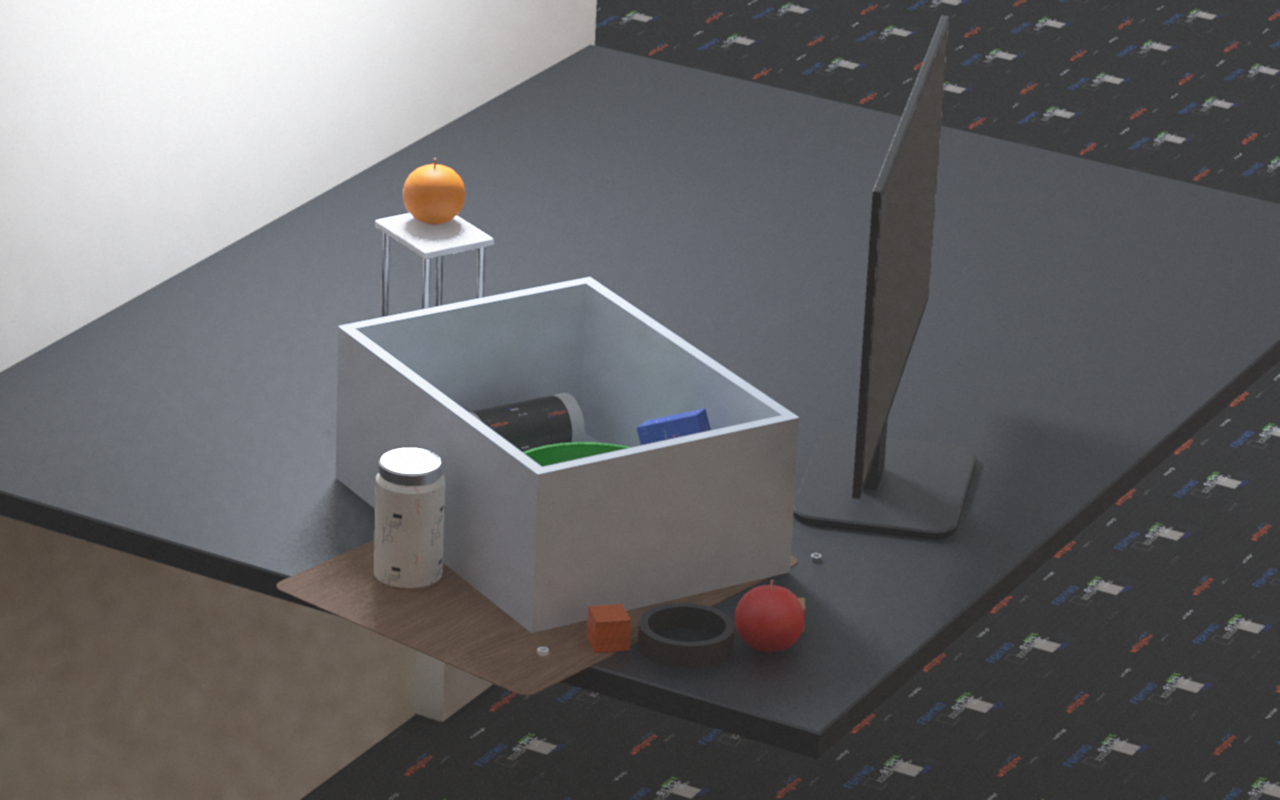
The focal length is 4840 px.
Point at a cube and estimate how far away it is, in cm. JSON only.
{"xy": [608, 628], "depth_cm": 465.7}
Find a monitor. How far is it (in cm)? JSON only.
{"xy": [895, 306], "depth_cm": 488.6}
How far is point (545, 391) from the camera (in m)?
5.096
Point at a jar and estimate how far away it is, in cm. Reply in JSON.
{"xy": [409, 519], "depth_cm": 473.4}
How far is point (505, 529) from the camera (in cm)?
470.7
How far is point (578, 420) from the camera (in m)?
5.031
